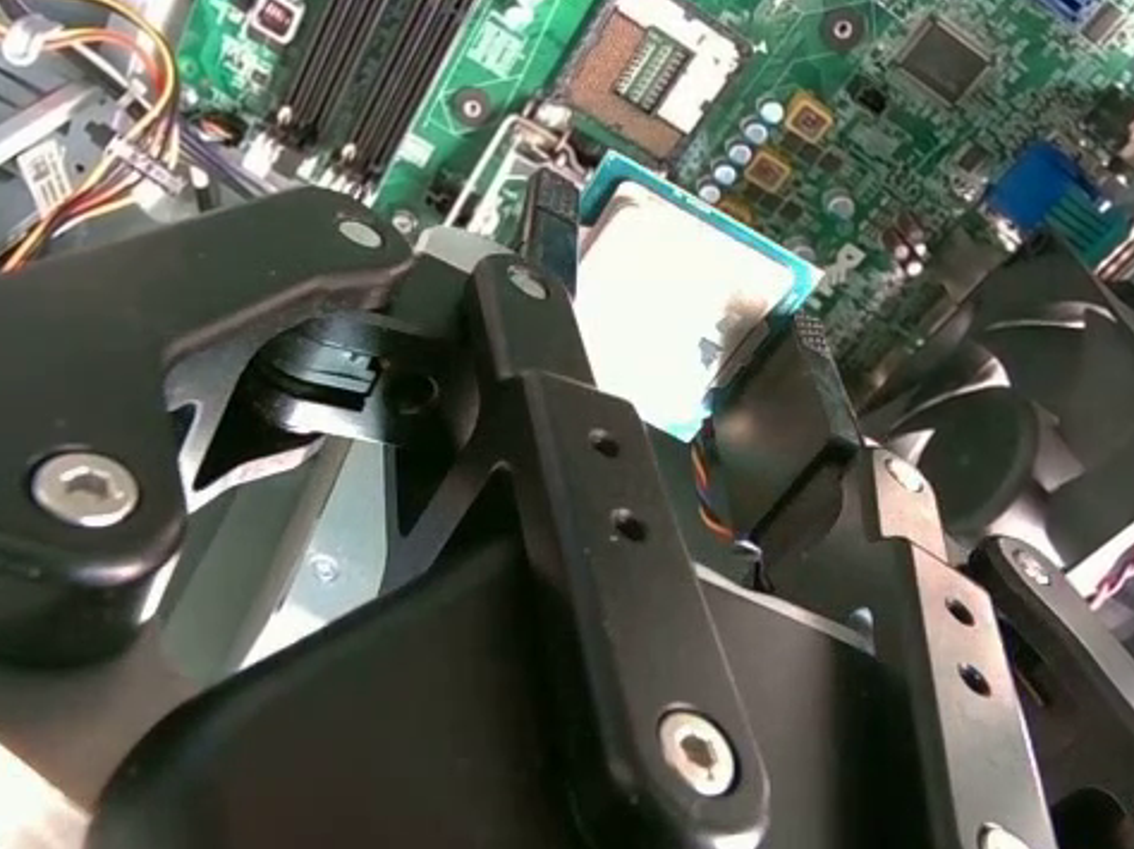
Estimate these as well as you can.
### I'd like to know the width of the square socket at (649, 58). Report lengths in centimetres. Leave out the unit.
4.0

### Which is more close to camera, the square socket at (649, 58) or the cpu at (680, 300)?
cpu

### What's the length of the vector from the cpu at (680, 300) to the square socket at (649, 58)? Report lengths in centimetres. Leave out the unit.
14.2

